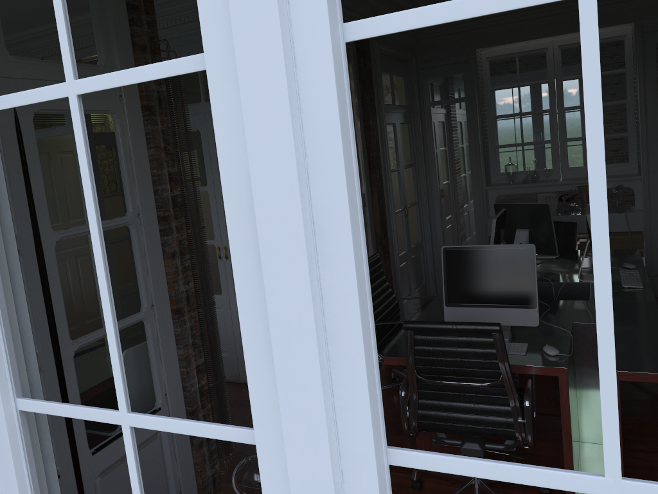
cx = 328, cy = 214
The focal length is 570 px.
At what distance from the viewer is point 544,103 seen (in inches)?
240

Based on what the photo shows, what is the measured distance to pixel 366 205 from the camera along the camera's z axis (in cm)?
486

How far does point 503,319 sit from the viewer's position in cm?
295

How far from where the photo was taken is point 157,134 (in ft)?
8.65

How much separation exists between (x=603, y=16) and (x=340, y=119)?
18.7ft

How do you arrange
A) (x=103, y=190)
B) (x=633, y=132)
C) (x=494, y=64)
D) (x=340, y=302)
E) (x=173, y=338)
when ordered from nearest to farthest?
(x=340, y=302) → (x=103, y=190) → (x=173, y=338) → (x=633, y=132) → (x=494, y=64)

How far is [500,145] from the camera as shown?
633 centimetres

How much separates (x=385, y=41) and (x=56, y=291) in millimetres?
4042

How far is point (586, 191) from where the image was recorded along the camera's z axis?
5772 mm

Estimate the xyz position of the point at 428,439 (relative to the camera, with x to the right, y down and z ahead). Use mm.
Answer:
(573, 1290, 3281)

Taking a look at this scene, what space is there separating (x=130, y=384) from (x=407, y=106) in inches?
173

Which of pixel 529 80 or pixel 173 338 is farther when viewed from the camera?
pixel 529 80

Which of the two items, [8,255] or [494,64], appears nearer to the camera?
[8,255]

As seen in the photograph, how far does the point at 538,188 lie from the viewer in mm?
6099

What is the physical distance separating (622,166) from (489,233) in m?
1.49

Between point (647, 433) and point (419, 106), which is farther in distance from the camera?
point (419, 106)

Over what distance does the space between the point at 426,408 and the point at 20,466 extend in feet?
6.37

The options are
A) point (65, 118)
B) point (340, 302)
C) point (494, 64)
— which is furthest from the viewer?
point (494, 64)

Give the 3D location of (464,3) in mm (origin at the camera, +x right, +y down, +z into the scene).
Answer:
(149, -232, 626)

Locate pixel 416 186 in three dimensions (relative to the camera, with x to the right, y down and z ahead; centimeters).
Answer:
(95, -31, 619)

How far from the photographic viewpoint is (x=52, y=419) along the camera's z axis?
2094mm

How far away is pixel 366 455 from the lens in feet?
2.43

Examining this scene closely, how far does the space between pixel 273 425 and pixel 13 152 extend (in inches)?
65.8
